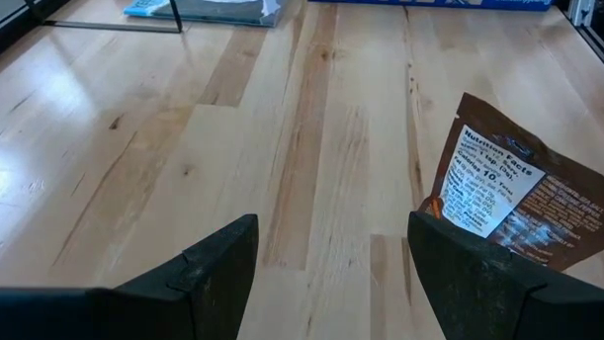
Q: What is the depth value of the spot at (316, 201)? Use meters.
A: 0.254 m
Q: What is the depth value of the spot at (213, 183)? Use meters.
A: 0.264 m
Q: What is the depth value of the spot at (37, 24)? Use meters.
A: 0.436 m
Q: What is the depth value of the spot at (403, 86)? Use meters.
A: 0.345 m
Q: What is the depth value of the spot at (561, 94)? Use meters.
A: 0.337 m
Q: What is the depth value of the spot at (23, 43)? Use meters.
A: 0.404 m
